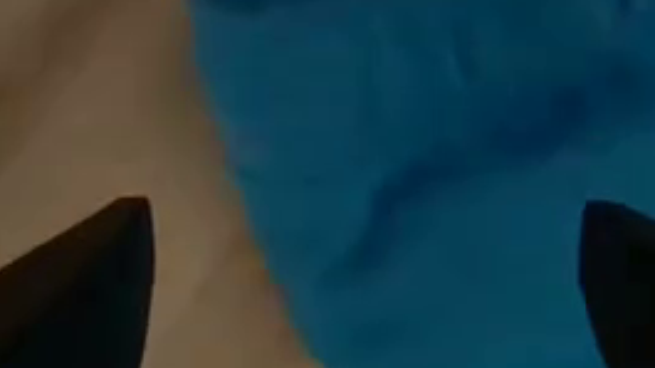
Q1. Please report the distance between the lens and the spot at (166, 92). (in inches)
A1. 6.0

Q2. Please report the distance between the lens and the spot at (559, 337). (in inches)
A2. 6.8

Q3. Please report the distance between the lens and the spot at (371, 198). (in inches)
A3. 6.4

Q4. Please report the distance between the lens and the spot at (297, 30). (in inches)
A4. 6.0

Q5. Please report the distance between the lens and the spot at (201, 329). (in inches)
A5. 6.3

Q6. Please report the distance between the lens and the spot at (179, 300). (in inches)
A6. 6.3

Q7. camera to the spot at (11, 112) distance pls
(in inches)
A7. 5.8

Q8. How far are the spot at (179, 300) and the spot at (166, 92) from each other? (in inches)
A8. 1.6

